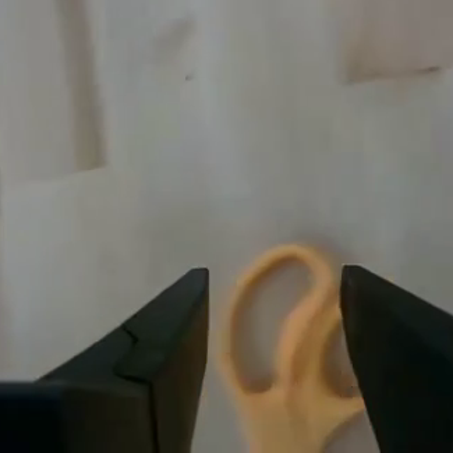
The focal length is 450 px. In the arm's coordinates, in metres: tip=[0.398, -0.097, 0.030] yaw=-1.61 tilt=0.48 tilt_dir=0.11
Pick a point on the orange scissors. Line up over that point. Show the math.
Orange scissors: at (287, 349)
Spot straight below the gripper: (275, 279)
Gap right in the picture ≈ 0.004 m
Gap up in the picture ≈ -0.022 m
Picture right, in the arm's axes = (cos(yaw), sin(yaw)) = (cos(-1.61), sin(-1.61)) = (-0.039, -0.999)
Picture up, in the arm's axes = (-sin(yaw), cos(yaw)) = (0.999, -0.039)
Move = gap right * picture right + gap up * picture up = 0.004 * (-0.039, -0.999) + (-0.022) * (0.999, -0.039) = (-0.022, -0.003) m
Target = tip + move = (0.398, -0.097) + (-0.022, -0.003) = (0.376, -0.100) m
Distance to move = sqrt((-0.022)^2 + (-0.003)^2) = 0.022 m
Lined up before moving (within 0.02 m)? 0.022 >= 0.02, so no
